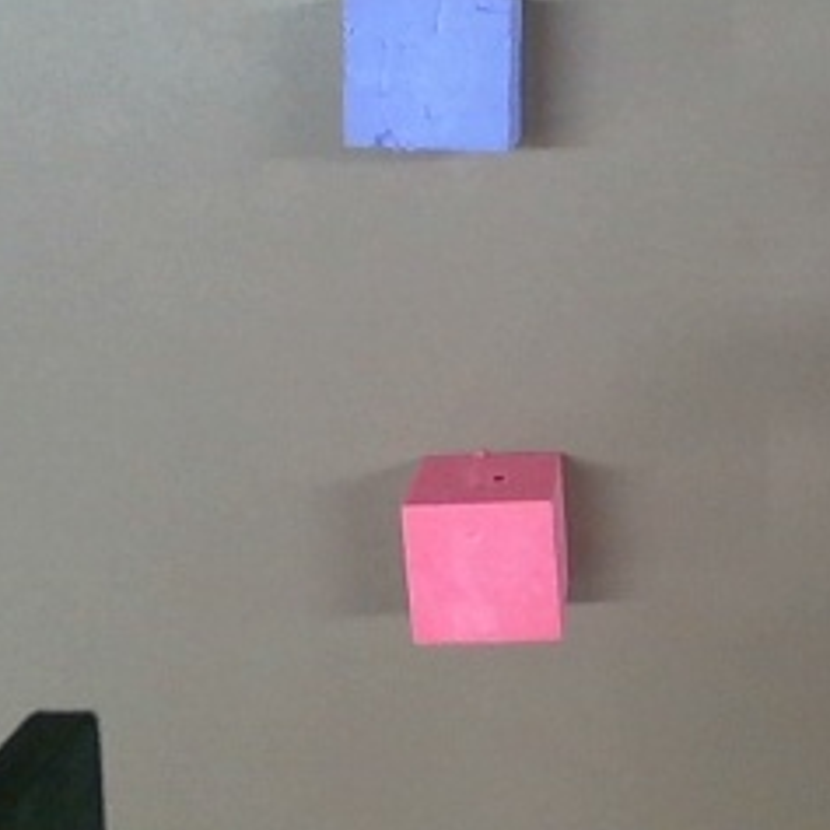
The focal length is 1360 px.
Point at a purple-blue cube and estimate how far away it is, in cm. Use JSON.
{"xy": [432, 54], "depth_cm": 49.6}
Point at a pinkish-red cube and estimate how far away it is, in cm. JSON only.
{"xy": [488, 555], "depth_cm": 53.4}
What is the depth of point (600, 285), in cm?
57.1
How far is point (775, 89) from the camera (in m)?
0.554
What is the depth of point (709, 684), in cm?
60.4
